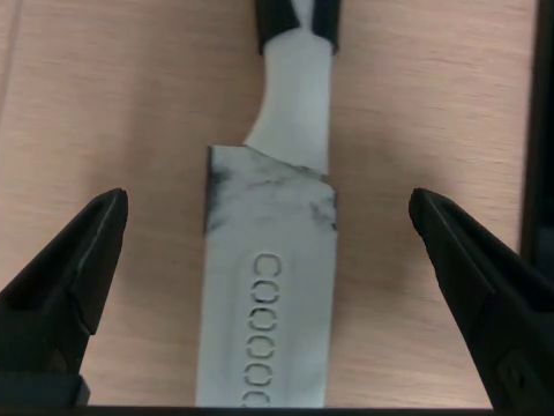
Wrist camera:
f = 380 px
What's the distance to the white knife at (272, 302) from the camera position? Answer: about 12.4 cm
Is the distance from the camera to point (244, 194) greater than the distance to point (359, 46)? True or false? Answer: false
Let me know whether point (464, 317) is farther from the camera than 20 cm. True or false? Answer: false
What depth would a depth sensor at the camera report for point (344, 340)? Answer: about 14.2 cm
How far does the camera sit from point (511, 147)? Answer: about 15.7 cm
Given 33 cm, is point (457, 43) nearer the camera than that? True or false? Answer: true
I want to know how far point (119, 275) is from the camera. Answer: about 13.7 cm
